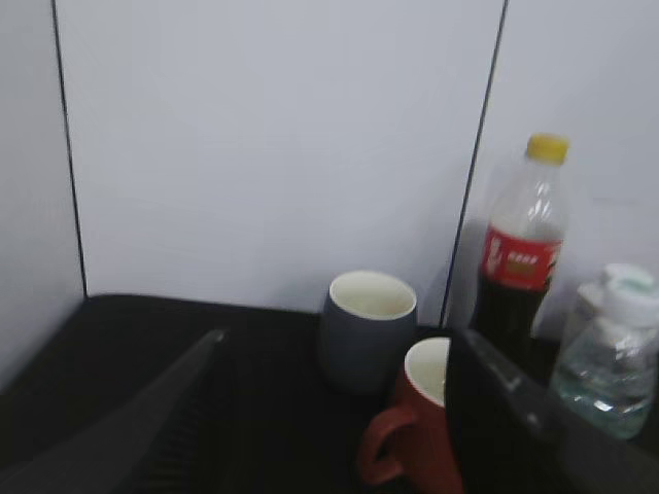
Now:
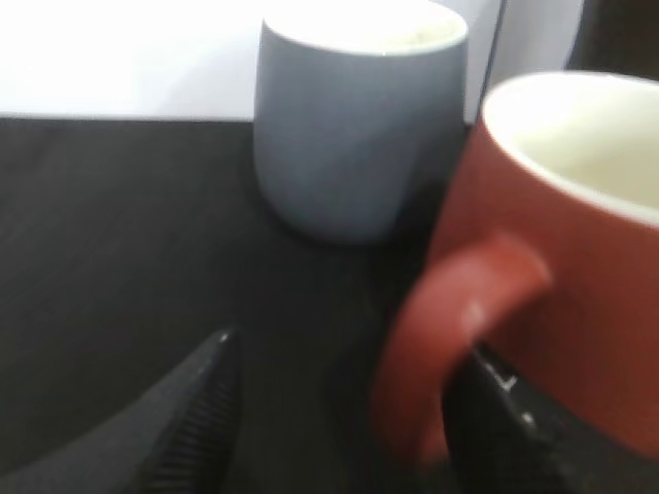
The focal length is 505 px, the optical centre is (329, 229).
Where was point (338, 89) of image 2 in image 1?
[358, 330]
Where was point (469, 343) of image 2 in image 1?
[389, 436]
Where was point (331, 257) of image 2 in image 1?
[350, 401]
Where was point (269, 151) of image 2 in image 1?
[327, 349]
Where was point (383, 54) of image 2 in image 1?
[377, 319]
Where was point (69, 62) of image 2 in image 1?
[223, 280]
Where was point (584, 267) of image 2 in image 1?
[423, 415]
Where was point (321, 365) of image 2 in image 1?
[343, 450]
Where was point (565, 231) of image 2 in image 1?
[418, 404]
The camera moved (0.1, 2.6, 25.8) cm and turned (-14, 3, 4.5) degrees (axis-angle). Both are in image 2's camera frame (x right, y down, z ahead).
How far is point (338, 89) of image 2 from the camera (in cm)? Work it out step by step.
In image 1: (358, 330)
Lens distortion: small
With the camera's turn undone = (358, 330) rotated by (14, -3, -4.5) degrees = (334, 204)
Shift in y = 204 - 89 = 115 px
Pixels from centre = 204 - 229 = -25 px
Depth = (focal length · move down - pixels from centre · move ahead) / shift = (505 · 2.6 - (-25) · 25.8) / 115 = (1313 - (-645)) / 115 = 1958 / 115 = 17.0 cm
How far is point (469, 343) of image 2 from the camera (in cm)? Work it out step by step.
In image 1: (389, 436)
Lens distortion: small
With the camera's turn undone = (389, 436) rotated by (14, -3, -4.5) degrees = (370, 298)
Shift in x = 370 - 469 = -99 px
Pixels from centre = 370 - 329 = 41 px
Depth = (focal length · move right - pixels from centre · move ahead) / shift = (505 · 0.1 - 41 · 25.8) / (-99) = (50.5 - 1057.8) / (-99) = -1007.3 / (-99) = 10.2 cm
